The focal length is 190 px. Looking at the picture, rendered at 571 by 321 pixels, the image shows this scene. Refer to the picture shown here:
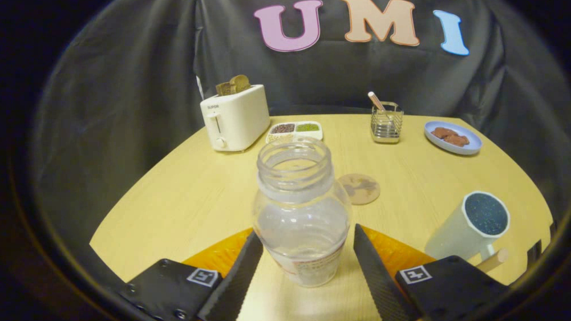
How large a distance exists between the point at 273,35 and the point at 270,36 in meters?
0.014

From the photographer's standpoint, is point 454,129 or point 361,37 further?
point 361,37

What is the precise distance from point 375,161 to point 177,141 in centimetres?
80.1

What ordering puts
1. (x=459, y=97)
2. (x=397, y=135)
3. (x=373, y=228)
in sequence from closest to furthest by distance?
(x=373, y=228) < (x=397, y=135) < (x=459, y=97)

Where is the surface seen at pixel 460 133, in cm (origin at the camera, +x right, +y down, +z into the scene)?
(59.0, -10.8, 42.5)

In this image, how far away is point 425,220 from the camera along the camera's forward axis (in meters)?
0.223

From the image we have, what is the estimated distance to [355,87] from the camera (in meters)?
0.668

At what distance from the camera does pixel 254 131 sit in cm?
48.9

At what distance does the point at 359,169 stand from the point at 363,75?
0.518m

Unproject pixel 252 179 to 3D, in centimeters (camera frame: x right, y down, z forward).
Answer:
(-6.6, 4.5, 37.3)

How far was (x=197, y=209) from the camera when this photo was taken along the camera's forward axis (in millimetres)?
314

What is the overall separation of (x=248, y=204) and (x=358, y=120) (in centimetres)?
46.9

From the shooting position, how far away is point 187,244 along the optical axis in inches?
9.62

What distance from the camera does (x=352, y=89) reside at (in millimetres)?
675

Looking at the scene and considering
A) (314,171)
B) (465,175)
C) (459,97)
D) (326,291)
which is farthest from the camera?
(459,97)

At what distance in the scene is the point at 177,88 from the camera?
67.2 centimetres

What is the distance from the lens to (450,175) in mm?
292

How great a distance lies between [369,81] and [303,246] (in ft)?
2.483

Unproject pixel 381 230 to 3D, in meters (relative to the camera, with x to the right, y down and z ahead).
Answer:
(0.137, 0.119, 0.231)

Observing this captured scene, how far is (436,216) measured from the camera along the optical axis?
0.730 ft

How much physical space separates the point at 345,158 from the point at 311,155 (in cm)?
31.9

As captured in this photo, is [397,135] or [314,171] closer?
[314,171]

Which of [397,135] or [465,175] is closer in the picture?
[465,175]
